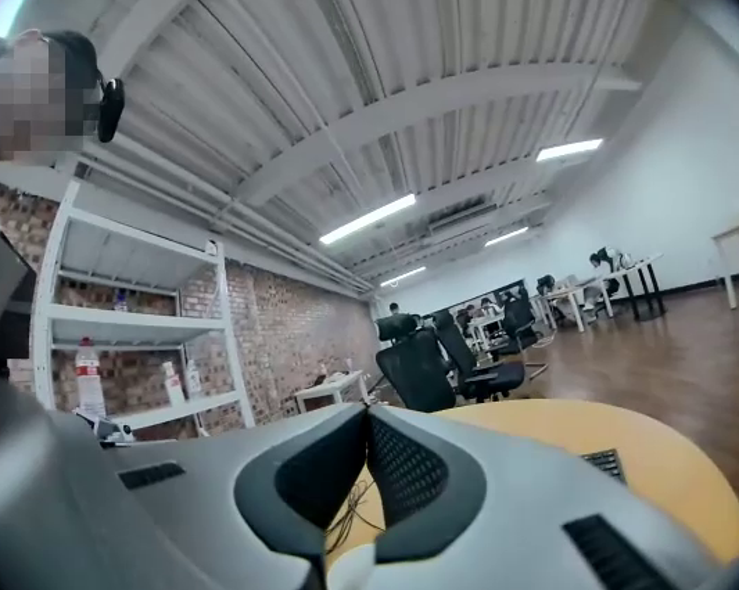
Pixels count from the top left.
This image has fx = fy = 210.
I want to know how far the point at [312, 391] is from the camera. Answer in meters.
Approx. 2.09 metres.
distance camera the point at [524, 130]
Answer in meters.
Approx. 1.92 metres.
How far away from the viewer does the point at [326, 352] sit? Answer in meters.
Approx. 3.10 metres.
I'd like the distance from the camera to the point at [456, 197]. Answer in meters.
Approx. 2.79 metres.
which one closer to camera, the point at [370, 279] or the point at [329, 111]?
The point at [329, 111].
Give the 3D distance separating the point at [329, 111] and the point at [370, 279]. Answer in meters.
Approx. 3.46 metres.
Find the depth of the point at [400, 249]. Answer in meters.
Approx. 4.25 metres.
